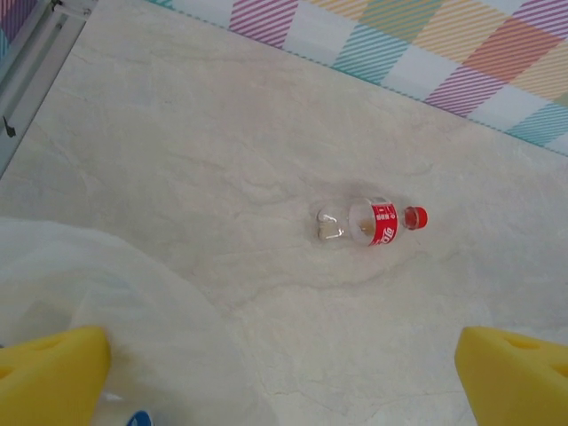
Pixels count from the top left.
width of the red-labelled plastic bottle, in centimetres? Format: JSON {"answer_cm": 6}
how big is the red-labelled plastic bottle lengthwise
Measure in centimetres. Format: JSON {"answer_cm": 14}
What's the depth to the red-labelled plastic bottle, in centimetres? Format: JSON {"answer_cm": 43}
